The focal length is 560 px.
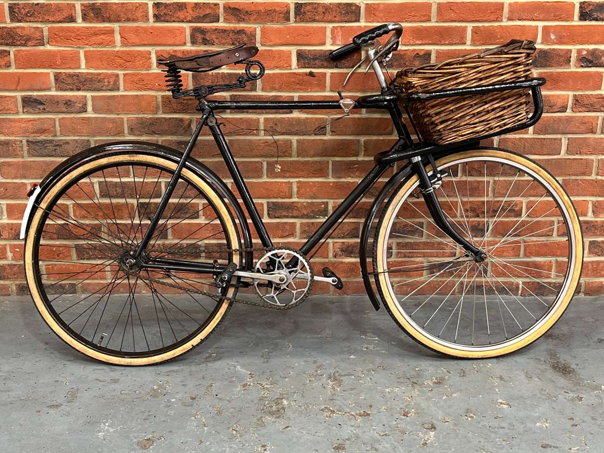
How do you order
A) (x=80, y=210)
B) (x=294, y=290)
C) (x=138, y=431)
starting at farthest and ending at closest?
(x=80, y=210) > (x=294, y=290) > (x=138, y=431)

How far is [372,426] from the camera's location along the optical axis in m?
1.73

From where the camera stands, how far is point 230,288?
2.09 metres

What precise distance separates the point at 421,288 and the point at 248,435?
123 cm

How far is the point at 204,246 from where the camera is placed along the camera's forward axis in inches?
95.6

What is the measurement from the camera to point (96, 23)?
2.34 meters

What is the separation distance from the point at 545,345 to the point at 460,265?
57 cm

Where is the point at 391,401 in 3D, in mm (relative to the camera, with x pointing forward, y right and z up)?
(1853, 294, -577)

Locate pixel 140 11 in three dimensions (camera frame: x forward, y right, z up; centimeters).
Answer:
(233, -67, 89)

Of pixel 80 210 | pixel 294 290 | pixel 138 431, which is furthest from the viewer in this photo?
pixel 80 210

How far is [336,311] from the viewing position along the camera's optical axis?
2488mm

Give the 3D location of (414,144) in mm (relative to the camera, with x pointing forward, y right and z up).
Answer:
(2076, 417, 304)

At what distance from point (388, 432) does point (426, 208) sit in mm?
1133

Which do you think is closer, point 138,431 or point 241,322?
point 138,431

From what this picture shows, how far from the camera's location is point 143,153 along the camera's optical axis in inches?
80.4

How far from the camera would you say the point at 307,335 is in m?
2.29

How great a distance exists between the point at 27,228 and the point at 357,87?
4.64 feet

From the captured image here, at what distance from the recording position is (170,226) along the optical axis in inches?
100

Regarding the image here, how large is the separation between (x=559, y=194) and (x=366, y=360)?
0.96 metres

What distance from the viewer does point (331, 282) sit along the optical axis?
2.09 meters

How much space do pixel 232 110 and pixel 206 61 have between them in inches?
13.7

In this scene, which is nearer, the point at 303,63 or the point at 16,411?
the point at 16,411

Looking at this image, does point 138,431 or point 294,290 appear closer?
point 138,431
